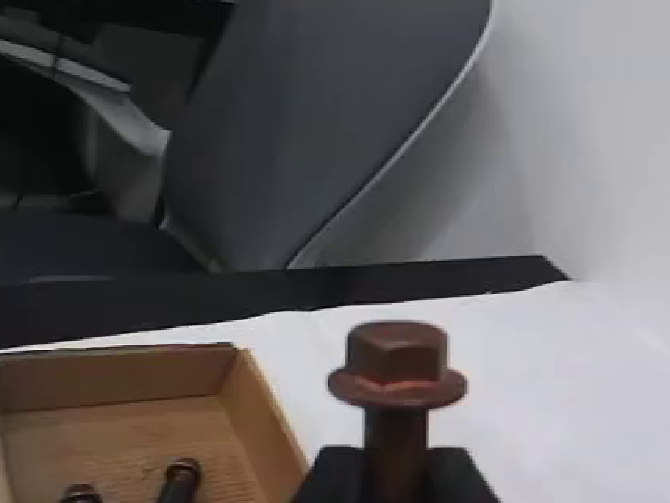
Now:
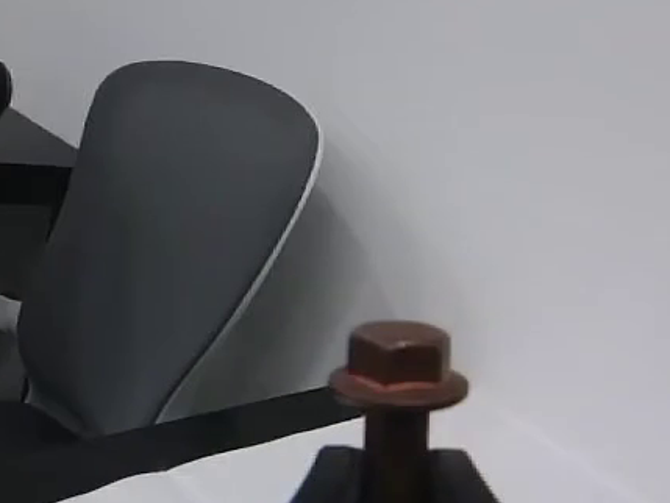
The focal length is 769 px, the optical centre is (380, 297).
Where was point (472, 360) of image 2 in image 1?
[598, 259]
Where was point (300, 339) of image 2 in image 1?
[427, 212]
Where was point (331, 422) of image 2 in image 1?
[457, 296]
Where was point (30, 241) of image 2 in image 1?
[179, 73]
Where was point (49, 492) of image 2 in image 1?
[208, 313]
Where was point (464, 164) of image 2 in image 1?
[637, 57]
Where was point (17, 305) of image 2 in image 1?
[167, 134]
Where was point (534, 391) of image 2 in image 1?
[660, 301]
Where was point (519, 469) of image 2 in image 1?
[632, 373]
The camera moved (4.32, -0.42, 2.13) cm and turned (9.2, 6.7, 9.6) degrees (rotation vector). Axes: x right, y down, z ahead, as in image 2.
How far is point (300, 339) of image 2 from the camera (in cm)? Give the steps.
Same point in image 1: (427, 212)
Lens distortion: small
Without the rotation = (427, 212) rotated by (-9.2, -6.7, -9.6) degrees = (333, 336)
Parallax in x = 333 - 300 = 33 px
Pixels from centre = 333 - 380 = -47 px
Depth = (focal length × move right - pixels from centre × move ahead) / parallax = (769 × 4.32 - (-47) × 2.13) / 33 = (3322.08 - (-100.11)) / 33 = 3422.19 / 33 = 103.7 cm
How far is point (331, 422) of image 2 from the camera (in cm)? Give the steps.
Same point in image 1: (457, 296)
Lens distortion: small
Without the rotation = (457, 296) rotated by (-9.2, -6.7, -9.6) degrees = (377, 414)
Parallax in x = 377 - 331 = 46 px
Pixels from centre = 377 - 380 = -3 px
Depth = (focal length × move right - pixels from centre × move ahead) / parallax = (769 × 4.32 - (-3) × 2.13) / 46 = (3322.08 - (-6.39)) / 46 = 3328.47 / 46 = 72.4 cm
